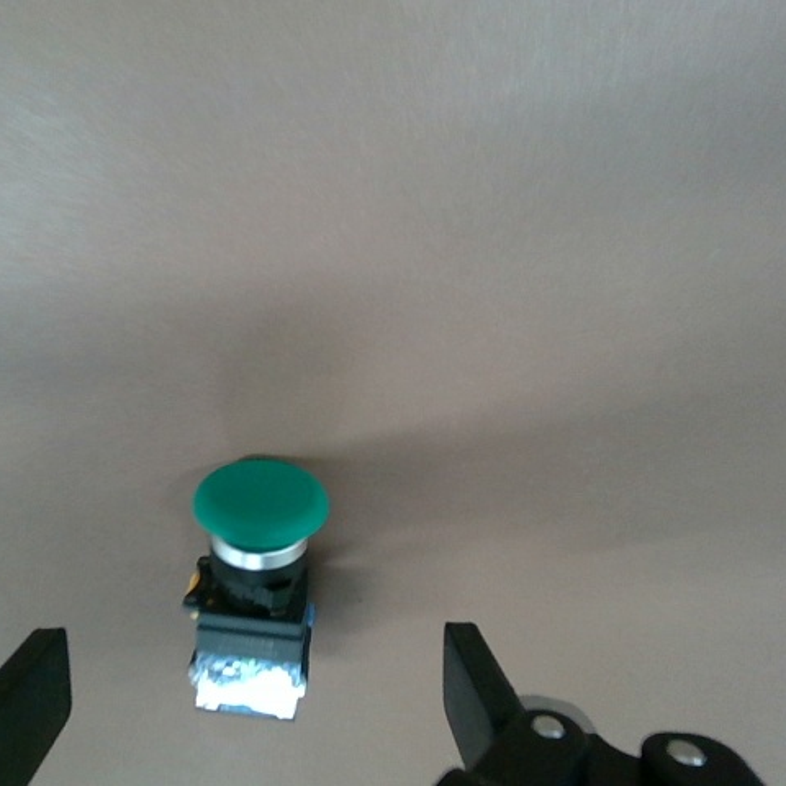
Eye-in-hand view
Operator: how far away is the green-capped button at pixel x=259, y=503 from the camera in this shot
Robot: The distance between the lens and the green-capped button at pixel x=259, y=503 is 178mm.
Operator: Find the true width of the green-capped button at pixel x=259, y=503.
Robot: Width-wise, the green-capped button at pixel x=259, y=503 comes in at 38mm.
